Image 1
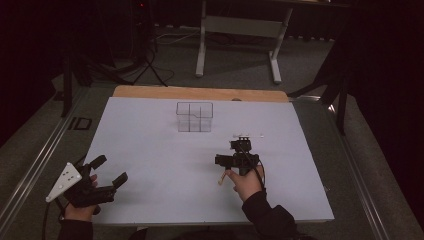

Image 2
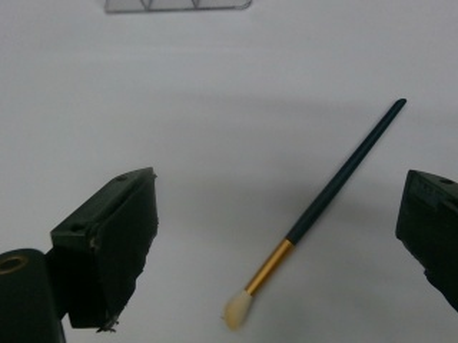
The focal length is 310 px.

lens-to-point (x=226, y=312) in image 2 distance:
17.0 centimetres
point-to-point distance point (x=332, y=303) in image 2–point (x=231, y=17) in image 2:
20.4 centimetres
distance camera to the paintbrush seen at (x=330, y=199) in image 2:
17.3 centimetres
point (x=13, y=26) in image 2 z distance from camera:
28.0 centimetres
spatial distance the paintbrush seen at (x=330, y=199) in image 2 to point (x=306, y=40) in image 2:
11.1 centimetres
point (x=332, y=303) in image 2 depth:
16.0 centimetres
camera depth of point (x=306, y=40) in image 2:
20.9 centimetres
